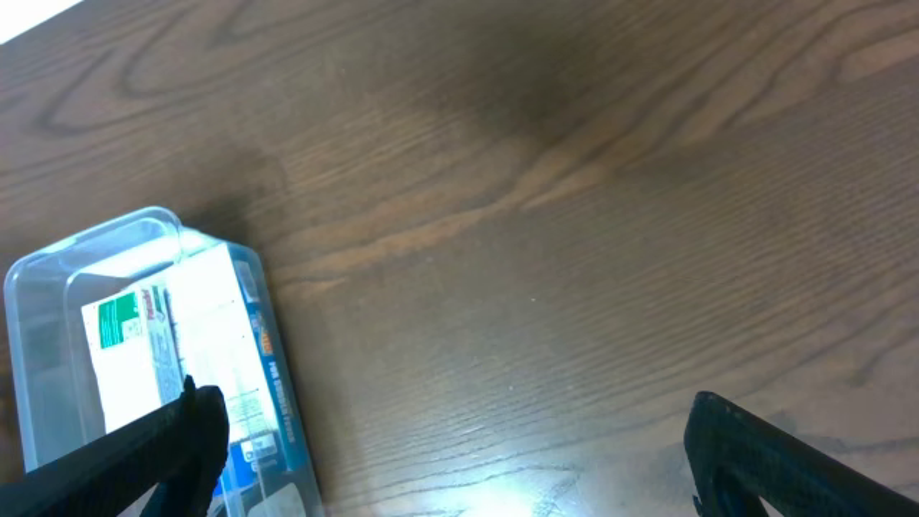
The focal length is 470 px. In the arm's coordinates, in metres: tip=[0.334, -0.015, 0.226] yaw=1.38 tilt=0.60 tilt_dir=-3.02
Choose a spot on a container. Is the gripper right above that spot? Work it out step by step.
Container: at (91, 264)
Spot straight below the gripper: (525, 353)
Gap right in the image ≈ -0.293 m
Gap up in the image ≈ 0.058 m
Image right, in the arm's axes = (cos(yaw), sin(yaw)) = (cos(1.38), sin(1.38)) = (0.190, 0.982)
Image up, in the arm's axes = (-sin(yaw), cos(yaw)) = (-0.982, 0.190)
Move = gap right × image right + gap up × image up = -0.293 × (0.190, 0.982) + 0.058 × (-0.982, 0.190) = (-0.113, -0.277) m
Target = tip + move = (0.334, -0.015) + (-0.113, -0.277) = (0.221, -0.292) m
Distance to move = √((-0.113)² + (-0.277)²) = 0.299 m
Lined up (within 0.02 m)? 0.299 ≥ 0.02, so no
